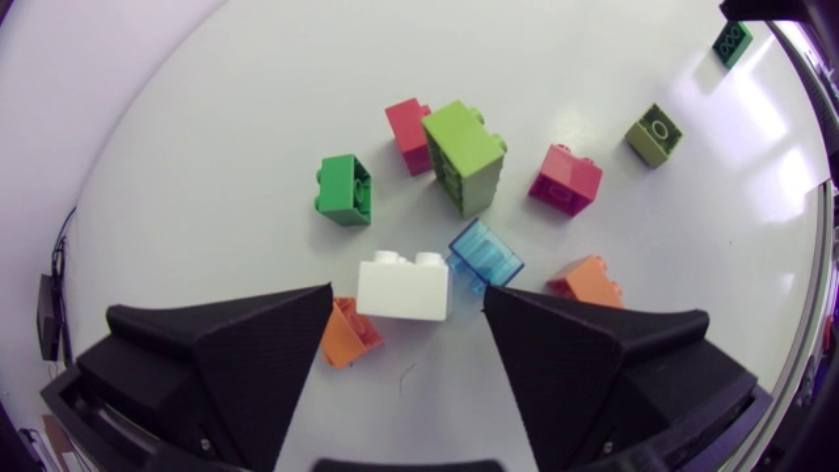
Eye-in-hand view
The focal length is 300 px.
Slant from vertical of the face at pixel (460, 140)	89°
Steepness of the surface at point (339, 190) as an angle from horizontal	1°
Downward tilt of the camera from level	76°
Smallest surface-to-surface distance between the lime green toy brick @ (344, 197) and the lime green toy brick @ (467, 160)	40mm
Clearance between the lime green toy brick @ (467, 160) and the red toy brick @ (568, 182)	23mm
